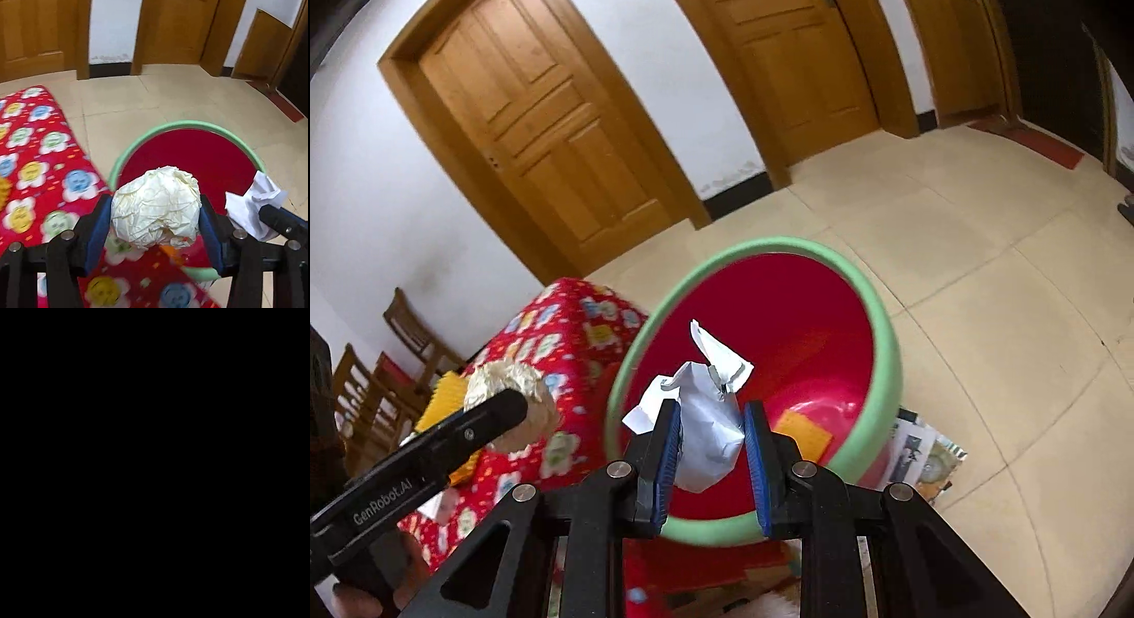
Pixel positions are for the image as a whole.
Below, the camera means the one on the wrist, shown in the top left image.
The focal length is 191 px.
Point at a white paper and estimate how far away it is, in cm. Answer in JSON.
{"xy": [252, 208], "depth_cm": 16.9}
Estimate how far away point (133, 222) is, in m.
0.100
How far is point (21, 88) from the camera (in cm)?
117.8
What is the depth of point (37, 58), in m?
1.217
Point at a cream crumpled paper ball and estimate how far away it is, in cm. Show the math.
Location: (155, 208)
Edge pixels: (111, 205), (200, 210)
Apparent span = √((200 − 111)² + (210 − 205)²) = 89 px
Actual span ≈ 5.2 cm
Distance from the camera = focal length × actual span ÷ apparent span = 191 × 5.2 ÷ 89 = 11.2 cm
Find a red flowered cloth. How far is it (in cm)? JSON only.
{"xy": [35, 143], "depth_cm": 20.7}
